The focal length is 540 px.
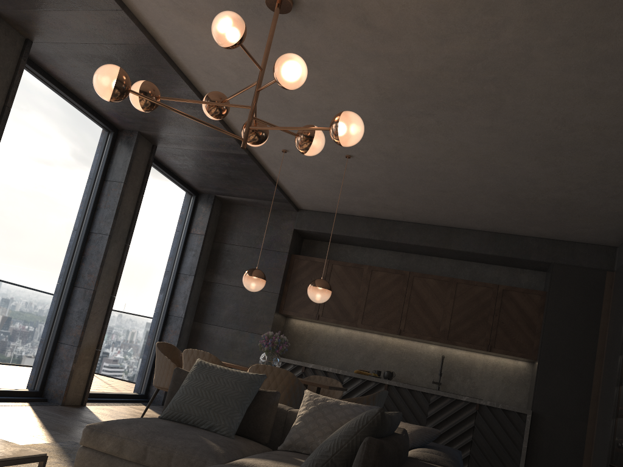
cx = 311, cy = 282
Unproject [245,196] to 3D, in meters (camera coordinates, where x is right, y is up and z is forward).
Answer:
(-0.91, 1.19, 7.44)

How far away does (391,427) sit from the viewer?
2.12 m

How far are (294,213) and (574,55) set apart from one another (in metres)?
4.76

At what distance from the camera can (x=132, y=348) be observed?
6890 mm

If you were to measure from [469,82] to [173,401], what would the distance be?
2.96m

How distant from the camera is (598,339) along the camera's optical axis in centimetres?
623

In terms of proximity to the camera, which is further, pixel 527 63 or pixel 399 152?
pixel 399 152

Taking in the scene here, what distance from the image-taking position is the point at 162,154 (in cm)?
647

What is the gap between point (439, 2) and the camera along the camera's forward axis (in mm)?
3086

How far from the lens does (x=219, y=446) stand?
2.91m

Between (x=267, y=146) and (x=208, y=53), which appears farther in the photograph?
(x=267, y=146)

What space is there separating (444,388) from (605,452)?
2.04m

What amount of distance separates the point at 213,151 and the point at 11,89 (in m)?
2.13

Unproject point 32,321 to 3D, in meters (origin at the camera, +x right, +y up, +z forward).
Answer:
(-2.74, -0.39, 5.27)

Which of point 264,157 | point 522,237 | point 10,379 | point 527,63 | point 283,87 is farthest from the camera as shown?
point 522,237

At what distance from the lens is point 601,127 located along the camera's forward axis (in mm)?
3996

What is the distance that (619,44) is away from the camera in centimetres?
311

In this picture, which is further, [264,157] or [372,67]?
[264,157]

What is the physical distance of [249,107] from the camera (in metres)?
3.24

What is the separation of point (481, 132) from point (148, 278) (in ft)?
14.8

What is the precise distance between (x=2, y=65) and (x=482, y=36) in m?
3.62

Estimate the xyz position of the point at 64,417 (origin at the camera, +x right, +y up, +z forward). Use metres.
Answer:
(-2.21, -1.21, 4.81)

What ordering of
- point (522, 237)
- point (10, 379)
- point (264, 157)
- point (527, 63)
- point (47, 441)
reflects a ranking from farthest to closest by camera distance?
point (522, 237) > point (264, 157) > point (10, 379) > point (47, 441) > point (527, 63)
